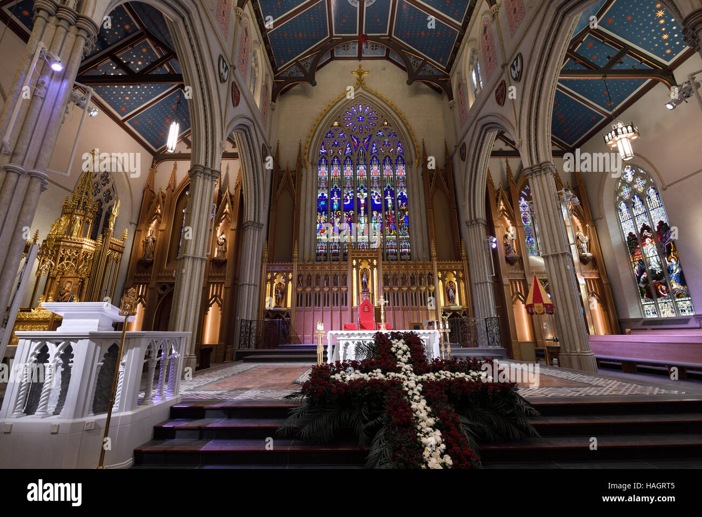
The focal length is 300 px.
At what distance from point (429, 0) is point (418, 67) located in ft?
9.08

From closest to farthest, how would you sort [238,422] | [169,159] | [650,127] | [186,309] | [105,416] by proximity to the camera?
1. [105,416]
2. [238,422]
3. [186,309]
4. [650,127]
5. [169,159]

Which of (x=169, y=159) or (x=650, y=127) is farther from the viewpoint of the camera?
(x=169, y=159)

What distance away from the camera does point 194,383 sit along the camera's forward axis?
213 inches

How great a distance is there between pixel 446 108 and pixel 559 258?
10930 mm

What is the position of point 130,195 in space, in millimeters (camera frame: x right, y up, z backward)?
(-9259, 2636, -12828)

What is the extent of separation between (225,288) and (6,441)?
408 inches

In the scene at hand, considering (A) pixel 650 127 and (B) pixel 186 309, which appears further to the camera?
(A) pixel 650 127

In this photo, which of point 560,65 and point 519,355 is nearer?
point 560,65

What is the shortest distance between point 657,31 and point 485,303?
9890 mm

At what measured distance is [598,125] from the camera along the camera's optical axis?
12766 millimetres

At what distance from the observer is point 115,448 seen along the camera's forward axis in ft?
8.63

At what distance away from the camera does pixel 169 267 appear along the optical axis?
1292 cm

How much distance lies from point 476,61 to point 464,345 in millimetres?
11172

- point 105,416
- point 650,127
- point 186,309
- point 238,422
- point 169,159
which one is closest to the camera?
point 105,416

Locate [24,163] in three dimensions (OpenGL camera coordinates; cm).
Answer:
(-377, 110, -352)

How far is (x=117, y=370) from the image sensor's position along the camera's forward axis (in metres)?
2.36

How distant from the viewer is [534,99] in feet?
26.4

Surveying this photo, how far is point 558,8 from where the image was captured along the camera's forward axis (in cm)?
716

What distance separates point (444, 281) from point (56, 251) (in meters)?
12.8

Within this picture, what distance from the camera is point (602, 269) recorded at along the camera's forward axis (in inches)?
512

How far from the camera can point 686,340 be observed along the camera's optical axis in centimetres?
655

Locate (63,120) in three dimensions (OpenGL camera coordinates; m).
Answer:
(-3.67, 1.77, -3.89)
